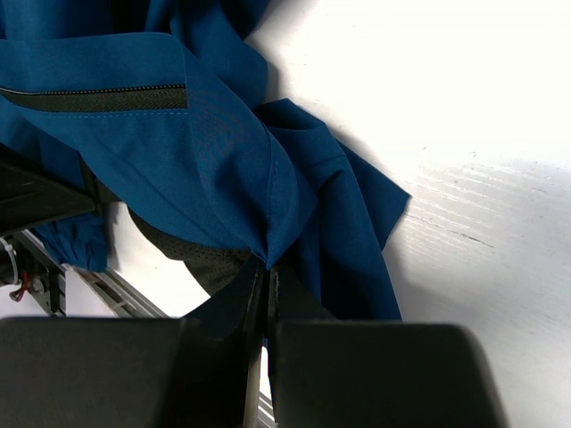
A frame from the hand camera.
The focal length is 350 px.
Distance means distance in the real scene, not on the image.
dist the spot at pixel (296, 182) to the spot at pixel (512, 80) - 8.4cm
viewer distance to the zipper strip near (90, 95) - 14.6cm
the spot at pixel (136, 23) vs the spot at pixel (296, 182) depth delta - 5.0cm
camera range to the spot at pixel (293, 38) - 16.8cm
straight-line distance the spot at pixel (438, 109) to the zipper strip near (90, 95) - 14.3cm
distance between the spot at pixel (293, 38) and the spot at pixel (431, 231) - 11.1cm
